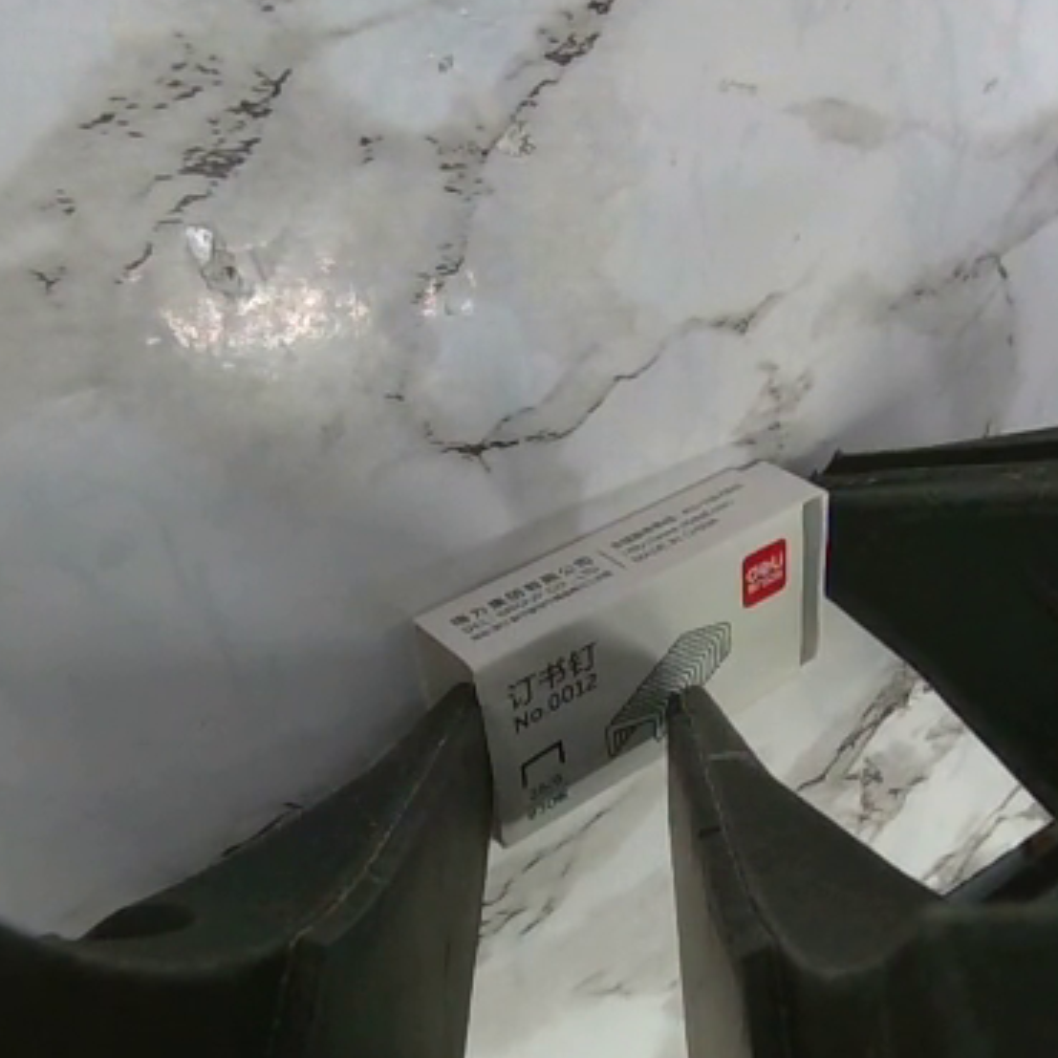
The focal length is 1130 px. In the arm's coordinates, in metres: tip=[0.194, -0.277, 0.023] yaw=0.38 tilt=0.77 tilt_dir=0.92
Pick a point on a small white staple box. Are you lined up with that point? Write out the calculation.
Small white staple box: at (692, 592)
Spot straight below the gripper: (579, 711)
Gap right in the picture ≈ 0.016 m
Gap up in the picture ≈ 0.014 m
Picture right, in the arm's axes = (cos(yaw), sin(yaw)) = (cos(0.38), sin(0.38)) = (0.929, 0.371)
Picture up, in the arm's axes = (-sin(yaw), cos(yaw)) = (-0.371, 0.929)
Move = gap right × picture right + gap up × picture up = 0.016 × (0.929, 0.371) + 0.014 × (-0.371, 0.929) = (0.010, 0.019) m
New position = tip + move = (0.194, -0.277) + (0.010, 0.019) = (0.204, -0.258) m
Length of the move = √(0.010² + 0.019²) = 0.021 m
Lined up (within 0.02 m)? 0.021 ≥ 0.02, so no
